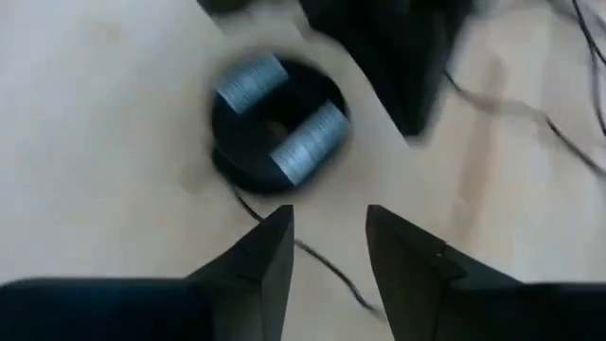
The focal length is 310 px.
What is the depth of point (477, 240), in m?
0.175
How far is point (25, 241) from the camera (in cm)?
13.9
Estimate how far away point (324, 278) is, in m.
0.155
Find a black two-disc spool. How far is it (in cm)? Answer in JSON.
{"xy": [280, 119], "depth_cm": 15.1}
